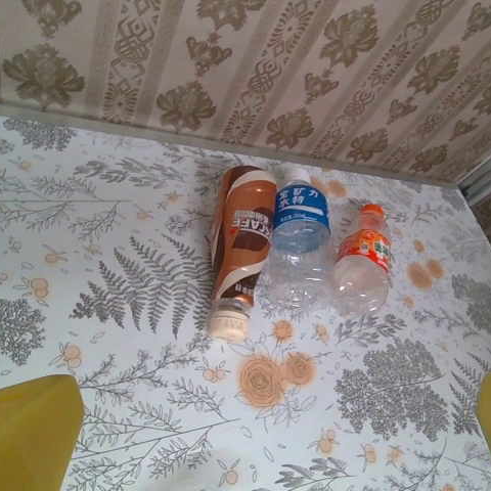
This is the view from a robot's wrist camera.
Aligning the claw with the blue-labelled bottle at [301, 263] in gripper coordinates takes 29 millimetres right and 130 millimetres down.
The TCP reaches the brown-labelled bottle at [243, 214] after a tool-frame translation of 28 millimetres left, 60 millimetres down and 268 millimetres forward.
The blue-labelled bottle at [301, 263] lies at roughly 424 millimetres from the camera.
